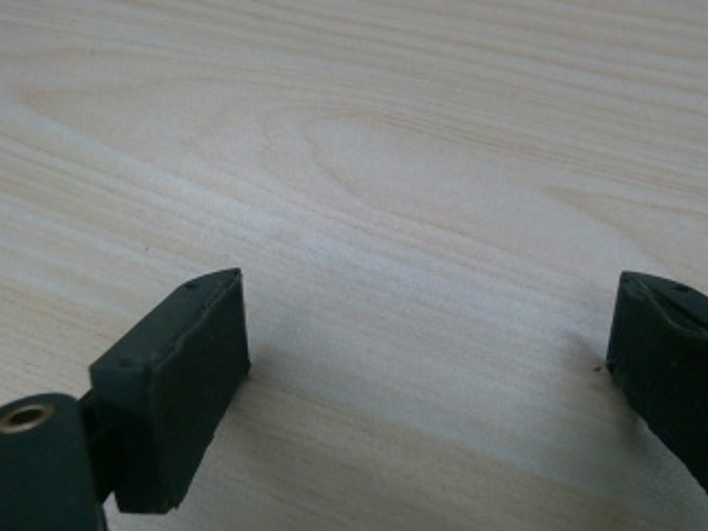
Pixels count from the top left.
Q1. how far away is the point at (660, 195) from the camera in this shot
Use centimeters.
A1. 12.2

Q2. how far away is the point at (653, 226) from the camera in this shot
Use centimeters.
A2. 11.8

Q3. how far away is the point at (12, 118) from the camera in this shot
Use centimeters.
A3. 14.8

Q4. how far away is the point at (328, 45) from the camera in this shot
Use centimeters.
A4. 15.7

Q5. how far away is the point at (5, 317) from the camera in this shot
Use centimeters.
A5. 11.7

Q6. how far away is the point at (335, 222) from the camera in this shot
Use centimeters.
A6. 12.4

